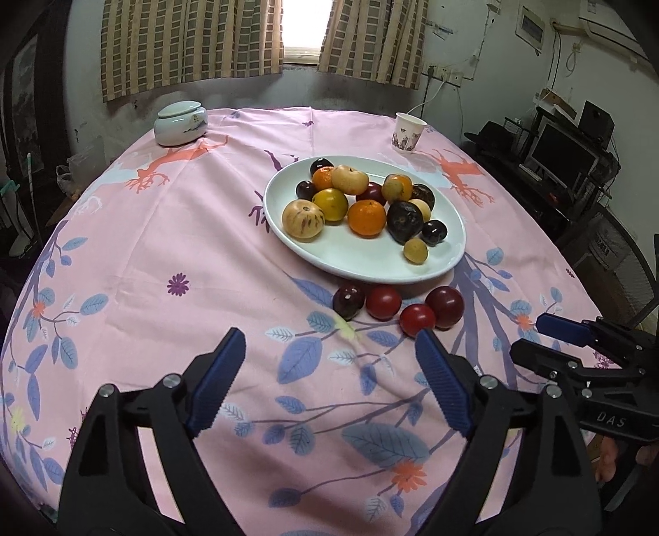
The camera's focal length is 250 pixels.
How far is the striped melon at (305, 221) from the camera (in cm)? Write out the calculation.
Physical size ≈ 4.5 cm
Edges: (283, 210), (322, 230)
Size in pixels = √((322 − 283)² + (230 − 210)²) = 44 px
Distance from the camera = focal length × physical size ÷ size in pixels = 250 × 4.5 ÷ 44 = 25.6 cm
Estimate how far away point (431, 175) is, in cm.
44.5
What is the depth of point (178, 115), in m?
0.413
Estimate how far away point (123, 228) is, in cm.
25.7
